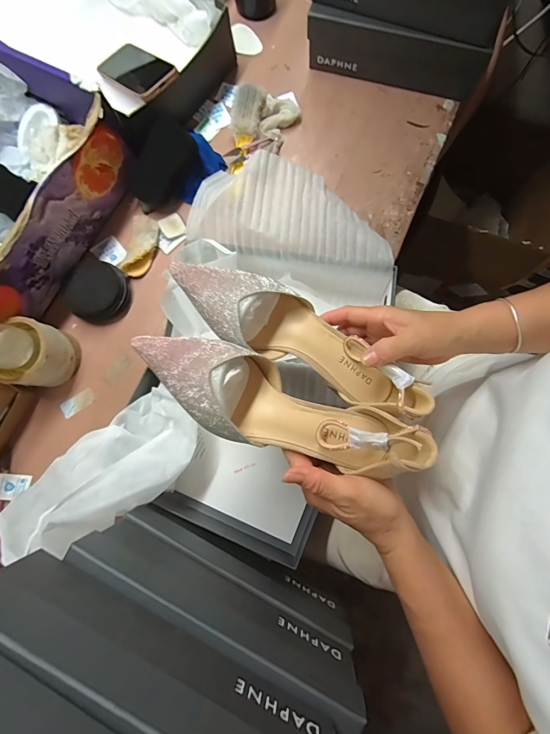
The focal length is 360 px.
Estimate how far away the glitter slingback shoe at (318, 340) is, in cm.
34.6
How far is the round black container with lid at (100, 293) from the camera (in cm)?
55.9
